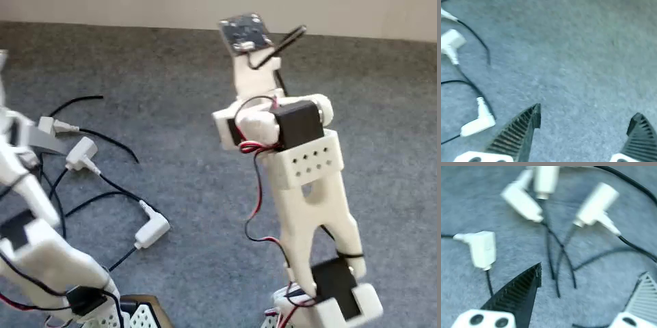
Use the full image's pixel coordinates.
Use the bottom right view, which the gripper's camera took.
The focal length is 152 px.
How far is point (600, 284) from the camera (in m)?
0.235
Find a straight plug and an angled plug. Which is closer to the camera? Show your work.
Straight plug: pixel (595, 203), depth ≈ 17.7 cm
Angled plug: pixel (482, 248), depth ≈ 20.5 cm
Compare the depths: 17.7 < 20.5
Closer to the camera: straight plug
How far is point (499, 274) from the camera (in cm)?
24.7
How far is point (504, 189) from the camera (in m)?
0.206
